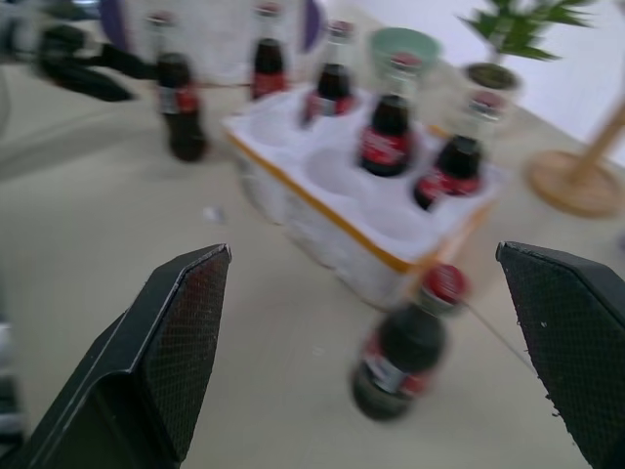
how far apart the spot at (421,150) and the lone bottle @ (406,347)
22.5cm
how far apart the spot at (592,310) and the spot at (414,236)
25.9cm
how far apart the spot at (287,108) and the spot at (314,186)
14.1cm
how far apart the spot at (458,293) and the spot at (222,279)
15.2cm
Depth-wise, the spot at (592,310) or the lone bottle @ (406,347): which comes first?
The spot at (592,310)
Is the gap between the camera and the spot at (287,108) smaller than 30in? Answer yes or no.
Yes
